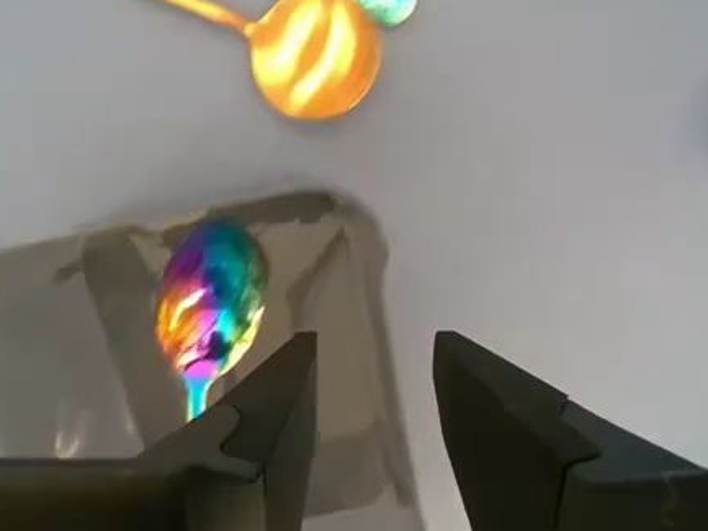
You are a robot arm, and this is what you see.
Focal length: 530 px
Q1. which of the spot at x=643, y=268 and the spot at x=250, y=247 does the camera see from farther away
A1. the spot at x=643, y=268

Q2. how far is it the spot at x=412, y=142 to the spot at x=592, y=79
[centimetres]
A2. about 8 centimetres

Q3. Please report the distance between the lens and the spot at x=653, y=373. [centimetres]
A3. about 28 centimetres

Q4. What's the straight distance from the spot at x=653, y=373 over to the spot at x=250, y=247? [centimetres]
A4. about 22 centimetres

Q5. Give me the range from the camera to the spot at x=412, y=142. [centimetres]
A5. about 23 centimetres

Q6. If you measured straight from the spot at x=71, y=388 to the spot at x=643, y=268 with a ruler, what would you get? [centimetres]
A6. about 28 centimetres

